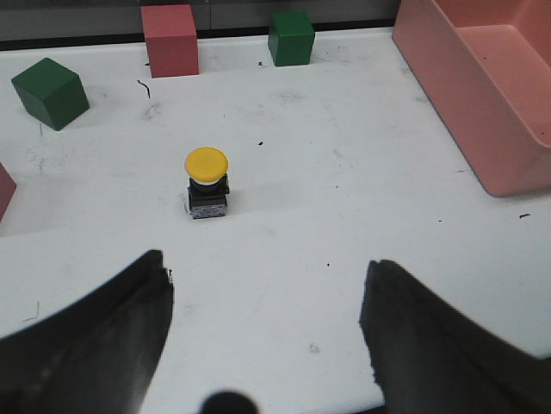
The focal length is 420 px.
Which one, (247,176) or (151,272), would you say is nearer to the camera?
(151,272)

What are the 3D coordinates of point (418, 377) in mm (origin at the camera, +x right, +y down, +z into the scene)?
(29, 38, 87)

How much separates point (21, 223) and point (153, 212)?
0.388 feet

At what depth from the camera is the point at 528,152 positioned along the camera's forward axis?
41.7 cm

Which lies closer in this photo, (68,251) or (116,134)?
(68,251)

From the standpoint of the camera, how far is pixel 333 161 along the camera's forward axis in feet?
1.588

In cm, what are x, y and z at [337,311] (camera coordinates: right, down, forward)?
(5.5, 11.1, 38.1)

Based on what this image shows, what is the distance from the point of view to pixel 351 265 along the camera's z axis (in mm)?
410

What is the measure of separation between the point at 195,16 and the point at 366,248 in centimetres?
37.0

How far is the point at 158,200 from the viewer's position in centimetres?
43.0

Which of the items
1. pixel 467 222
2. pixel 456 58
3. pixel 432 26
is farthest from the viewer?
pixel 432 26

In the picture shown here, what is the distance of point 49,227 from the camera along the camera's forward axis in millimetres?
399

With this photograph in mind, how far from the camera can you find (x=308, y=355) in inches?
14.04

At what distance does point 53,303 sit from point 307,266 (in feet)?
0.733

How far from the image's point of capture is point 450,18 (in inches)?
25.22

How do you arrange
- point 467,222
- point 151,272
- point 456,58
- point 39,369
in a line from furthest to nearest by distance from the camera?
point 456,58
point 467,222
point 151,272
point 39,369

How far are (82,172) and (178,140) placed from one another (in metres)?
0.105

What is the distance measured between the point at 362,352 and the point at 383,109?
0.305 metres

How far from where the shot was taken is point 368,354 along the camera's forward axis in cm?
36.0

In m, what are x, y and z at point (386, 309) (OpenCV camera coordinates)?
(0.027, 0.029, 0.102)

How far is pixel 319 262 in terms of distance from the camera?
407 mm

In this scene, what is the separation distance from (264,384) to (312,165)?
23.5 centimetres

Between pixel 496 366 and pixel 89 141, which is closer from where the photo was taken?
pixel 496 366
